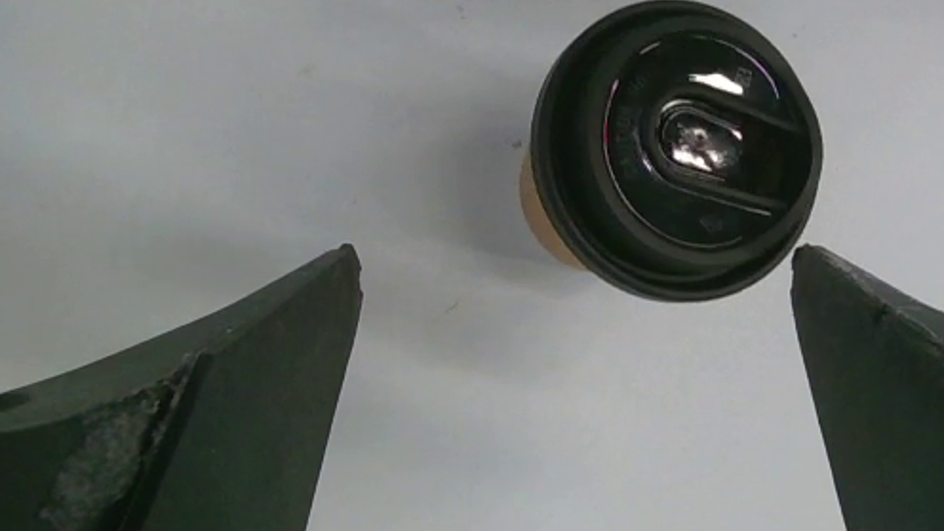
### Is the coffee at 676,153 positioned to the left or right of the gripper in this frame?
right

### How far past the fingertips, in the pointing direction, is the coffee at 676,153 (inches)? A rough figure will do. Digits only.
2

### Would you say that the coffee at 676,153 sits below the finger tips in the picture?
no

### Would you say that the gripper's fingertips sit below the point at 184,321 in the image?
no

